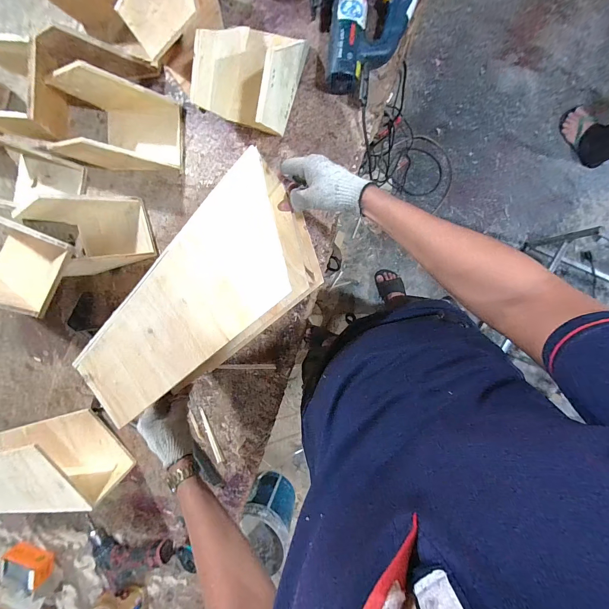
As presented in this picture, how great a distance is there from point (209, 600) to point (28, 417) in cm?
73.7

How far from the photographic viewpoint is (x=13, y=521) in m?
0.818

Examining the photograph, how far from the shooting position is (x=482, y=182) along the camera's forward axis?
3.947ft

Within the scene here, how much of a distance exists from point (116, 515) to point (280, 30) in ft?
3.883

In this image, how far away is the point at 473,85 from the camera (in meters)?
1.177

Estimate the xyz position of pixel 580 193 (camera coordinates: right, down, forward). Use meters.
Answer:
(1.076, -0.432, 1.143)

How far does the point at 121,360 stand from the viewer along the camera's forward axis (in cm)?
41.4

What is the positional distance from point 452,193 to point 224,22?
101.2 centimetres

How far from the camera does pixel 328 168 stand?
0.426 meters

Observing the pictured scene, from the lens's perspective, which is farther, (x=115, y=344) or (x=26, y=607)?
(x=26, y=607)

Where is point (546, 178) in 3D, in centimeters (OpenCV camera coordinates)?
(95.9, -49.9, 116.0)

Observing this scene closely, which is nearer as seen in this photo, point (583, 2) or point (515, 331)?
point (515, 331)

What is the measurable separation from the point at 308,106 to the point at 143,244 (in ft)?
1.514

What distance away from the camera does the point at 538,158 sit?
45.69 inches

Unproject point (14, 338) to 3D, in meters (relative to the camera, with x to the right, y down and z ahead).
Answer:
(-0.748, 0.089, 0.755)

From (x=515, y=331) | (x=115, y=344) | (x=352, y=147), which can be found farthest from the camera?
(x=352, y=147)

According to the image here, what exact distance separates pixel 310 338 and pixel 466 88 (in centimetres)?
121.0

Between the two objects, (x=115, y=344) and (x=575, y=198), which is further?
(x=575, y=198)

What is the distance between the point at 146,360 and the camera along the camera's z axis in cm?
40.7

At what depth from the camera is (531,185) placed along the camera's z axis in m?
1.172

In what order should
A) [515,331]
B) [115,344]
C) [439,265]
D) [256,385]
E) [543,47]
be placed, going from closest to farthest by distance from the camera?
[515,331]
[439,265]
[115,344]
[256,385]
[543,47]

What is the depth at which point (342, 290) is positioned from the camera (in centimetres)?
133.7

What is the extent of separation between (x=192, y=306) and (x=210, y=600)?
37.1 cm
